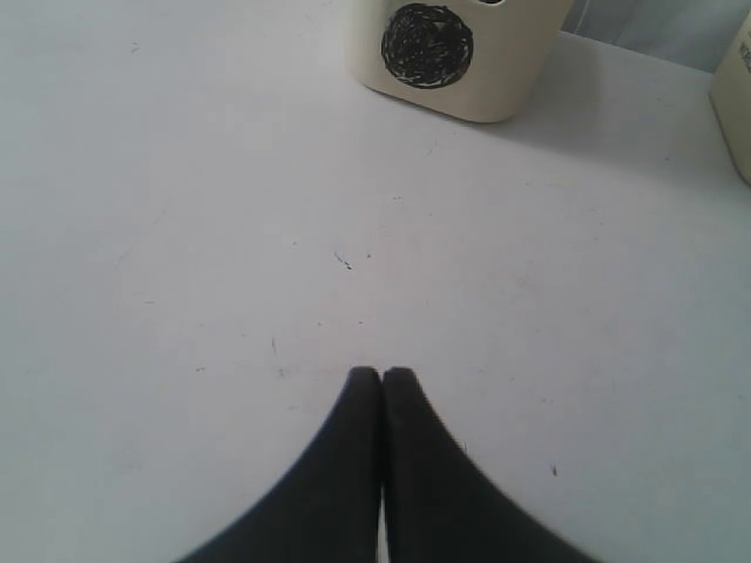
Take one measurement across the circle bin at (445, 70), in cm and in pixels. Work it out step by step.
Real size ≈ 13.4 cm
Edges: (347, 60), (543, 60)
Size in pixels = 543 − 347 = 196 px
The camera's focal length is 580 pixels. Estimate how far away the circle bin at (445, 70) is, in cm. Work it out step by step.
Distance from the camera = focal length × real size / size in pixels = 580 × 13.4 / 196 = 39.7 cm
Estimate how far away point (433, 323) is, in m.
0.27
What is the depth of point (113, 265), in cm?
25.8
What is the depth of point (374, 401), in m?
0.10
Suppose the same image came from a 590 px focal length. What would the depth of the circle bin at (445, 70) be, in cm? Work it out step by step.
Distance from the camera = focal length × real size / size in pixels = 590 × 13.4 / 196 = 40.3 cm
